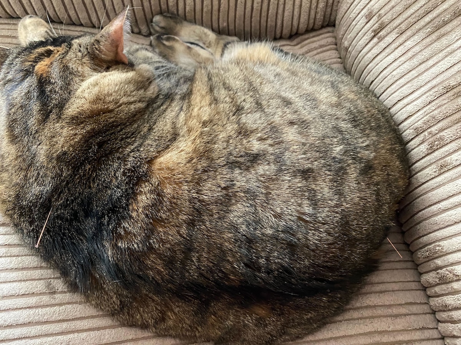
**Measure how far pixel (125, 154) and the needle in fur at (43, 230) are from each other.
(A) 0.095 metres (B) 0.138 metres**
A

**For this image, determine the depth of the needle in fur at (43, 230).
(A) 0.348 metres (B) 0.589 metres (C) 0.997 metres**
A

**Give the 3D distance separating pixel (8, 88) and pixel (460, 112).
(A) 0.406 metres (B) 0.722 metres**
A

